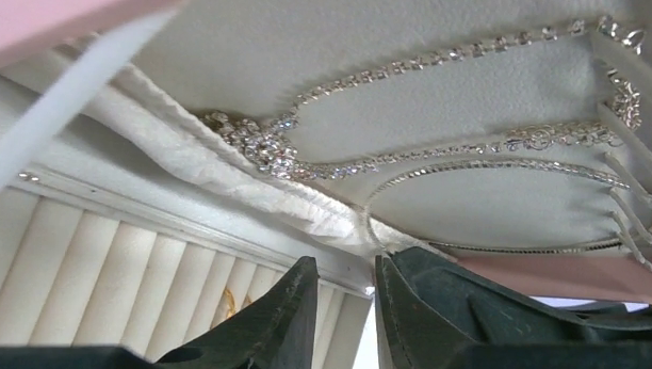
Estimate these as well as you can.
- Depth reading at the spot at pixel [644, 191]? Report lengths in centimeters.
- 13.1 cm
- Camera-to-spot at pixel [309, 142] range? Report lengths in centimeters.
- 14.0 cm
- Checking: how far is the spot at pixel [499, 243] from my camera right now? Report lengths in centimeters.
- 21.6 cm
